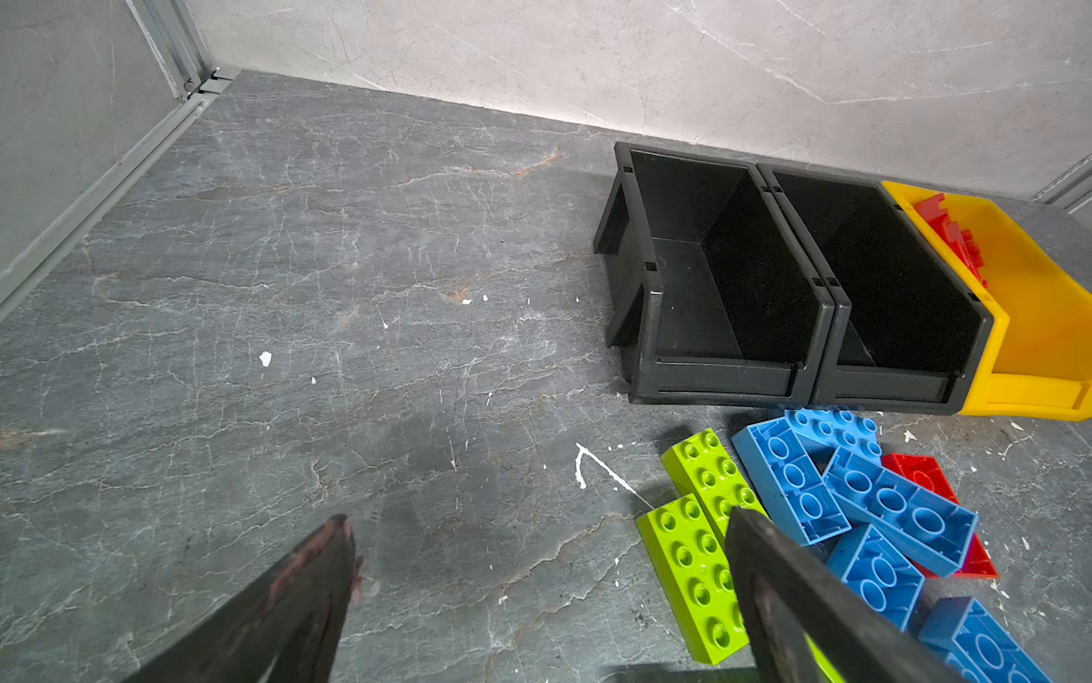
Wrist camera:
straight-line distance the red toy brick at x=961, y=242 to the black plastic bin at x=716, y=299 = 18.9 cm
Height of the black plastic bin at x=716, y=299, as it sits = 8.0 cm
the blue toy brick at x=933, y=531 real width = 3.8 cm
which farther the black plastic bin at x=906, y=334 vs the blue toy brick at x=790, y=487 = the black plastic bin
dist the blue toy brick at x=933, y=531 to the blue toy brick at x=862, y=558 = 4.0 cm
